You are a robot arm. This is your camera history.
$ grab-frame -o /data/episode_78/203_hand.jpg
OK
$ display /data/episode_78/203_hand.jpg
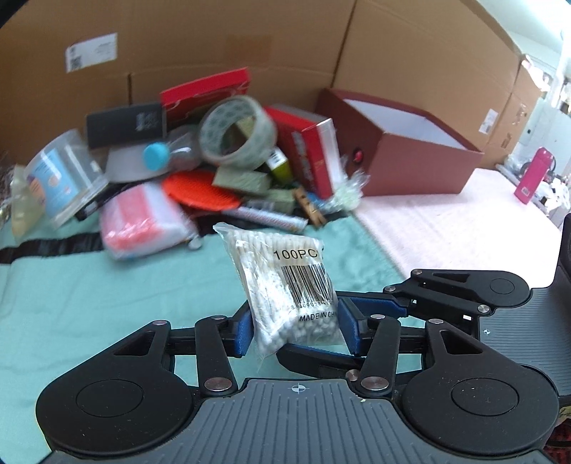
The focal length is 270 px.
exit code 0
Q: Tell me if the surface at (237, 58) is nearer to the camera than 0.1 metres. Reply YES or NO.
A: NO.
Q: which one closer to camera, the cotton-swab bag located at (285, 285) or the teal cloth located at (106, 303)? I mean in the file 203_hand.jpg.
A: The cotton-swab bag.
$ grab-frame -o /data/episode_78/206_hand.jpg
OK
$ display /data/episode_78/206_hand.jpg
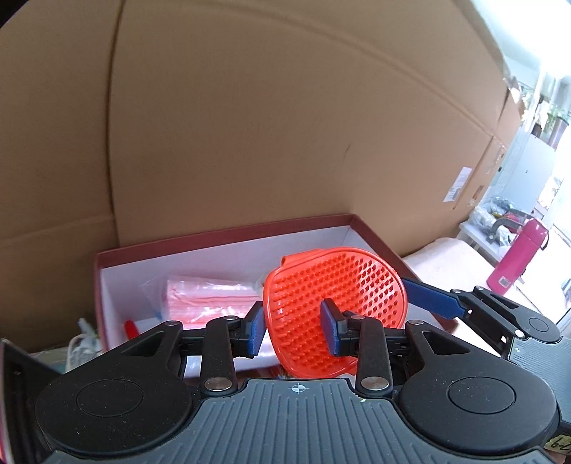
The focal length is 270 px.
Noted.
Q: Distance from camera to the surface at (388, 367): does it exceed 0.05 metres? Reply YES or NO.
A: YES.
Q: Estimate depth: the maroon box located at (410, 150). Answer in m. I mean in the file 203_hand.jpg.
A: ~0.322 metres.
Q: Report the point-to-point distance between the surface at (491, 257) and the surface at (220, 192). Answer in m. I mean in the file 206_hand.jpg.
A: ~0.781 metres.
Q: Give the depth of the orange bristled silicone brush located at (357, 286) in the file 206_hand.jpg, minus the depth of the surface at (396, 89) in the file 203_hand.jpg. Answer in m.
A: -0.282 metres.
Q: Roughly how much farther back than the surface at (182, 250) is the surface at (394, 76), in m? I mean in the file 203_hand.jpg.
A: ~0.170 metres.
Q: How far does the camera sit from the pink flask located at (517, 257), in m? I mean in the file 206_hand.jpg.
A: ~0.421 metres.
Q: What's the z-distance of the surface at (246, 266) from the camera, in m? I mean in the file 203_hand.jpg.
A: ~0.130 metres.
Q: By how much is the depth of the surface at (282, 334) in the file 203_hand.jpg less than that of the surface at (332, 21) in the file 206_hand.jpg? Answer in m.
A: 0.025 metres.
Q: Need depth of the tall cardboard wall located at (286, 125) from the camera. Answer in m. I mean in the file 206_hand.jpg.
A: ~0.192 metres.
